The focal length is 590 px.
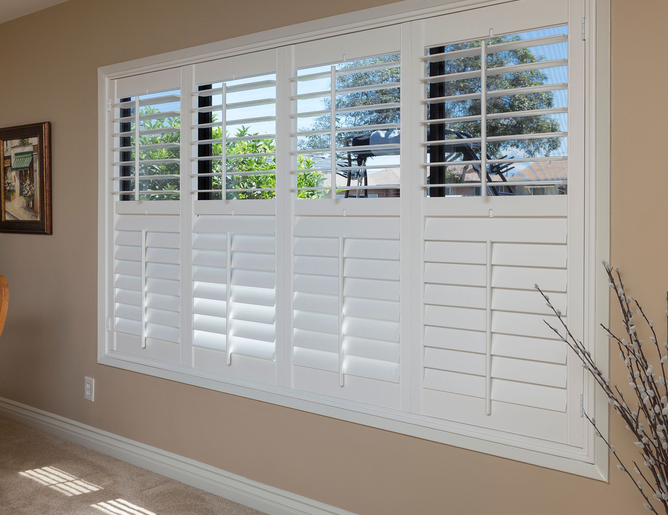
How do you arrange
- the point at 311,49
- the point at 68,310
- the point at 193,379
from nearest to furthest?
the point at 311,49 → the point at 193,379 → the point at 68,310

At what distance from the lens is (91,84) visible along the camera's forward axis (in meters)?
3.35

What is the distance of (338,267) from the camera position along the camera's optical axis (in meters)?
2.46

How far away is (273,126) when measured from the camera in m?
2.67

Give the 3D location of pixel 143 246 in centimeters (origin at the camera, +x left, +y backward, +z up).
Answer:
(103, -314, 6)

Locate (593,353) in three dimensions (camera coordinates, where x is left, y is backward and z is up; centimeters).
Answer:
(-84, -192, -31)

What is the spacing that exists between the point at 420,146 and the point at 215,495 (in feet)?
6.34

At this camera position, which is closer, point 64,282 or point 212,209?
point 212,209

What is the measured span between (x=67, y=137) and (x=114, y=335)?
1.24 metres

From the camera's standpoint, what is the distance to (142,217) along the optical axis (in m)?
3.15

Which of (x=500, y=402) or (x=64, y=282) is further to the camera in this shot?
(x=64, y=282)

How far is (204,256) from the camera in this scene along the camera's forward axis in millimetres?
2891

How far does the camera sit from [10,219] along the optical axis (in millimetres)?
3893

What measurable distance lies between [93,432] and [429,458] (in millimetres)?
2148

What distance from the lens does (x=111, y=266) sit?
10.8 ft

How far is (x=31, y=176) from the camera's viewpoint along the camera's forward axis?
371 centimetres

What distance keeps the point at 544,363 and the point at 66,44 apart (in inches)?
127

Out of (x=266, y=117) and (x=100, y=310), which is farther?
(x=100, y=310)

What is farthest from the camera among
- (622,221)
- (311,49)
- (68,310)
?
(68,310)

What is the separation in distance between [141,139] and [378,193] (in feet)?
4.93

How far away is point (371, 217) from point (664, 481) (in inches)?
51.3

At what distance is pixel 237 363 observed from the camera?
2789 mm

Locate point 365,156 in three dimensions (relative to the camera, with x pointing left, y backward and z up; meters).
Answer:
(-0.13, -2.39, 0.41)
